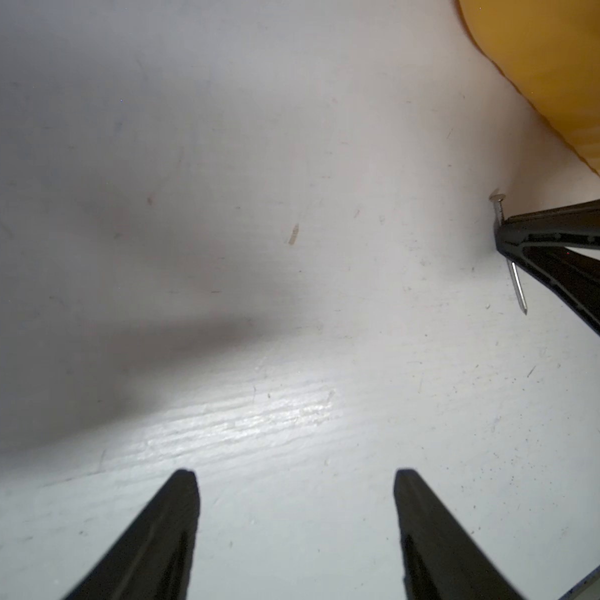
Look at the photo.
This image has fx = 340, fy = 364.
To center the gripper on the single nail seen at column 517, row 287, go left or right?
Right
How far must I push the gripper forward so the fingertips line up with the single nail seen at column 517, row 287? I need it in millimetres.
Around 113 millimetres
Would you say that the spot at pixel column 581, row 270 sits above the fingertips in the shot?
Yes
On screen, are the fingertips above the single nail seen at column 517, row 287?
No
